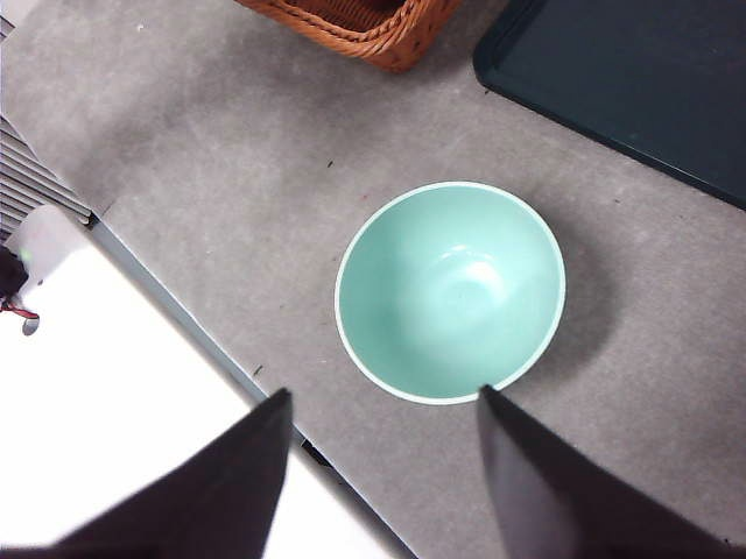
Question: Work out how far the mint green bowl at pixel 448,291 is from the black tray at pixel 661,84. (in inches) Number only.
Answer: 7.0

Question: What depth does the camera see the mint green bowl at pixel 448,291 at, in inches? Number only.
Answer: 12.8

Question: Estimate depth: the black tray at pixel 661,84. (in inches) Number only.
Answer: 12.5

